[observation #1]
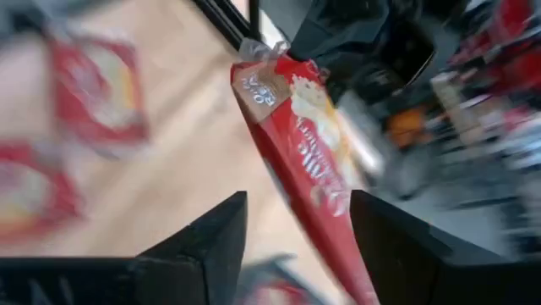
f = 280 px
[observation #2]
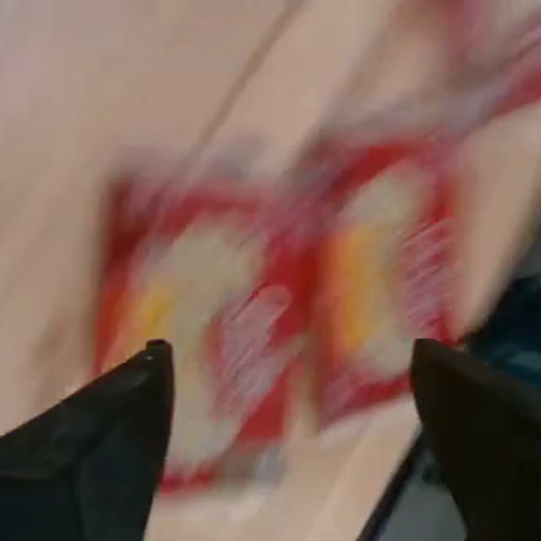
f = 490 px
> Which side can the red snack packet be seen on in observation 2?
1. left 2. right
2
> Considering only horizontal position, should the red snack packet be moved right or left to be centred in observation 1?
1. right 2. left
1
